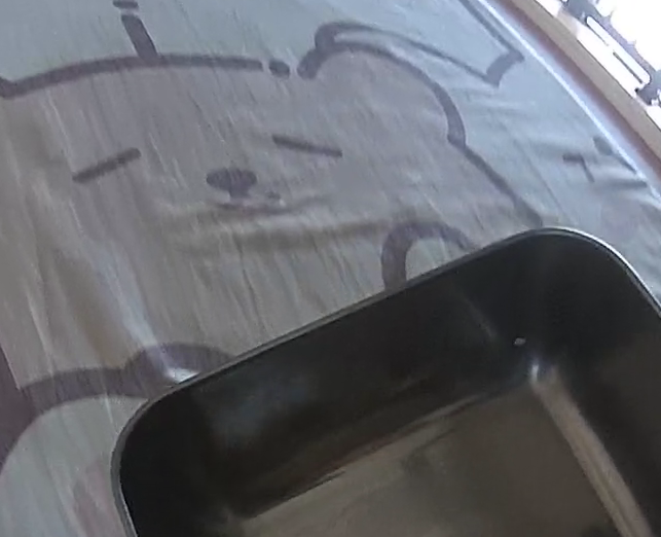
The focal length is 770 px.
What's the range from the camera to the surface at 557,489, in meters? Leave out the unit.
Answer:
0.191
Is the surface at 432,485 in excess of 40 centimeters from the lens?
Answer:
no
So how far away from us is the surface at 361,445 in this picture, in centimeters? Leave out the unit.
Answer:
20.0
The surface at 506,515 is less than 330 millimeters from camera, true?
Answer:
yes
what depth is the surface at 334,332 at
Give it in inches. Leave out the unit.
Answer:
7.2
